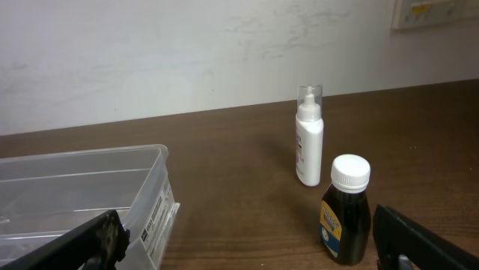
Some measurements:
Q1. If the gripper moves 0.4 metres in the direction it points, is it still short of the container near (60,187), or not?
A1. no

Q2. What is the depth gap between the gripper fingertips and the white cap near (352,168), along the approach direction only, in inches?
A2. 4.0 inches

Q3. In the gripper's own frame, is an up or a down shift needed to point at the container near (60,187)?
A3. down

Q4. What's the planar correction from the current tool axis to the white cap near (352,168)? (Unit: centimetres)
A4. right: 9.5 centimetres and down: 3.9 centimetres

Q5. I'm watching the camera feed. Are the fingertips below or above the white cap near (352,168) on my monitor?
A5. below

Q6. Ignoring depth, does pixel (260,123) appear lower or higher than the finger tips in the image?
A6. higher

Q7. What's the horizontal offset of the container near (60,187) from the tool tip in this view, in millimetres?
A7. left: 252 millimetres

